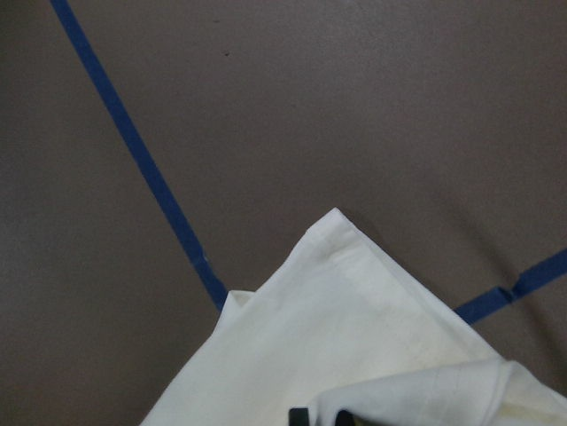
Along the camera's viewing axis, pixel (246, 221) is 0.227 metres out.
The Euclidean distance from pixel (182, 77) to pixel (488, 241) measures 0.189 metres.
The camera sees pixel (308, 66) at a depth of 0.226 metres.
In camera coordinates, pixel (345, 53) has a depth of 0.222 metres.
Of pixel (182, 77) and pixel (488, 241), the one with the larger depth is pixel (182, 77).
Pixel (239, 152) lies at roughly 0.231 metres from the camera.
